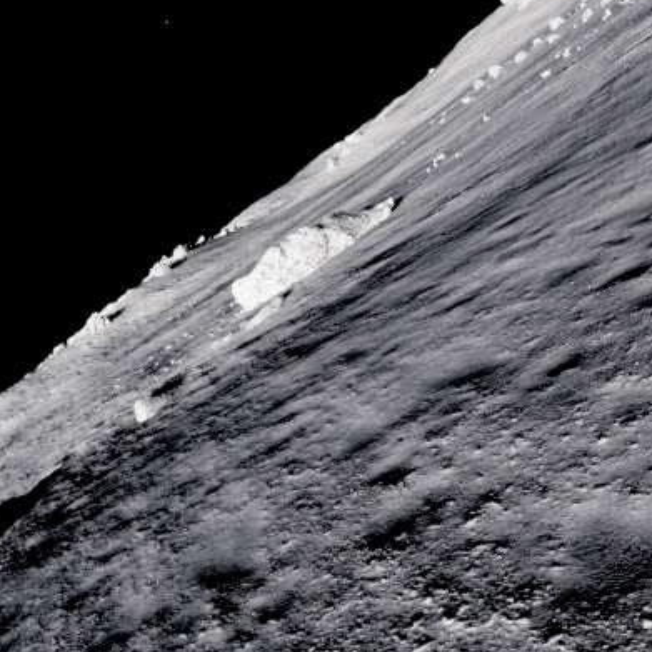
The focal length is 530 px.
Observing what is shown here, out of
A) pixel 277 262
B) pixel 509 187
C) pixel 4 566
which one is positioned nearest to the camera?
pixel 4 566

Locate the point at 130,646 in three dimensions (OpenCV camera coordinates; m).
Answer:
(-2.35, 3.84, 5.96)

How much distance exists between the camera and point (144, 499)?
420 inches

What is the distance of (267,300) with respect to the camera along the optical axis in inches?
1104

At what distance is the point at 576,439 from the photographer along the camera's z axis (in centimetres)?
516

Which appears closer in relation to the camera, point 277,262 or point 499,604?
point 499,604

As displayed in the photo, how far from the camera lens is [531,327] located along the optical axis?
25.7ft

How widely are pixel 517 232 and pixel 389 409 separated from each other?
20.2ft

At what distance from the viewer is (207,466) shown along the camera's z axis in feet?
33.9

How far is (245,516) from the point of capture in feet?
24.6

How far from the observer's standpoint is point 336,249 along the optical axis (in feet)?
91.2

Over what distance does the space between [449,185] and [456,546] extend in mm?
22533

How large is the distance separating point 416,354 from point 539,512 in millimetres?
4895

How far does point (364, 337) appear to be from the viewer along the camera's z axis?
475 inches

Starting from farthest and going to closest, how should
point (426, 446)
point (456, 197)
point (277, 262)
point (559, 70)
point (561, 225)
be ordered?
point (559, 70) → point (277, 262) → point (456, 197) → point (561, 225) → point (426, 446)

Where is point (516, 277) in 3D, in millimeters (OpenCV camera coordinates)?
(3219, -812, 9912)

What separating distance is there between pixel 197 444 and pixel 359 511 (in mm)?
6974

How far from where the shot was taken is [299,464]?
8064mm

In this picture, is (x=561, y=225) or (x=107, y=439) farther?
(x=107, y=439)

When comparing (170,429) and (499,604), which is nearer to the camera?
(499,604)

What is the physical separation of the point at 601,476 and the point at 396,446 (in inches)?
108

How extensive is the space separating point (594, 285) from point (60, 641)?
899 centimetres

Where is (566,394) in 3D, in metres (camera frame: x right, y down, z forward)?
(2.42, 0.73, 5.89)
